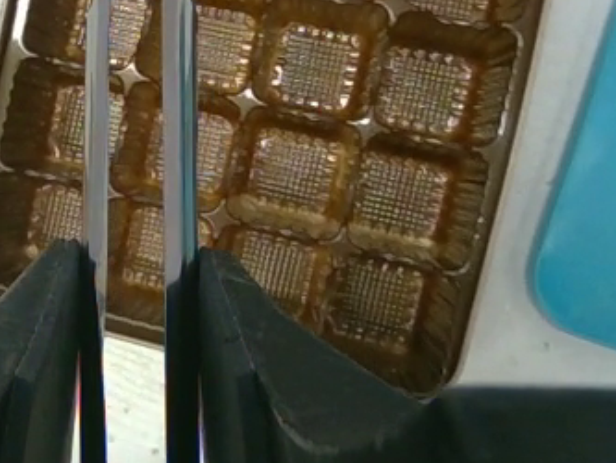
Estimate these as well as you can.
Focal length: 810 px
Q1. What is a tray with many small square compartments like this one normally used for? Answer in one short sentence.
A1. It is normally used to hold small items such as chocolates or sweets apart from each other.

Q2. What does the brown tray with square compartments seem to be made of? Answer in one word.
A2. Plastic

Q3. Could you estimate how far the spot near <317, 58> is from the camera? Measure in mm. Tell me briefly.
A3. Maybe 324 millimetres.

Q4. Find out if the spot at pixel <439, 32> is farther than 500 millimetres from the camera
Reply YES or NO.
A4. NO.

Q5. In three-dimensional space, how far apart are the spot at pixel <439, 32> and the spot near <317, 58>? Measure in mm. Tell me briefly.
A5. My estimate is 47 millimetres.

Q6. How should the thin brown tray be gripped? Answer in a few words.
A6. Gently by the rim, without squeezing hard.

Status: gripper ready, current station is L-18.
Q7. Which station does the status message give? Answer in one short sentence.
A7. The current station is L-18.

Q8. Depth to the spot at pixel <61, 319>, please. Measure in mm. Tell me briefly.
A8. Close to 108 millimetres.

